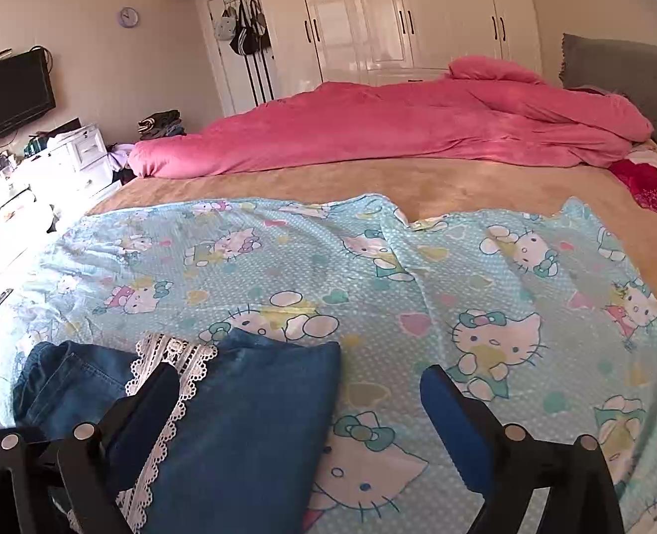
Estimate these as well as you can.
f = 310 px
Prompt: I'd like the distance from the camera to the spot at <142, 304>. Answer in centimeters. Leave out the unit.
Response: 36

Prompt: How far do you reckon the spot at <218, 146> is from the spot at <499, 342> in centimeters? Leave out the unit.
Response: 82

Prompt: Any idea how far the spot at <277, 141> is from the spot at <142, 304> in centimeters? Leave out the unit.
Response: 55

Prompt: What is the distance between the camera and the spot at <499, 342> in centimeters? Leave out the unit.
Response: 24

